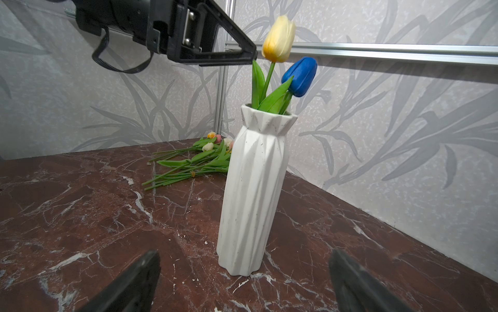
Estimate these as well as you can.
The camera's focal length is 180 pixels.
Q1. Turn the image a quarter turn counterclockwise. Which of the white vase @ (260, 153) or the blue tulip @ (303, 69) would then be further right?
A1. the white vase

Q2. Sweeping upward from the bottom border of the picture, would the white vase @ (260, 153) be reached after the blue tulip @ (303, 69)?
A2. no

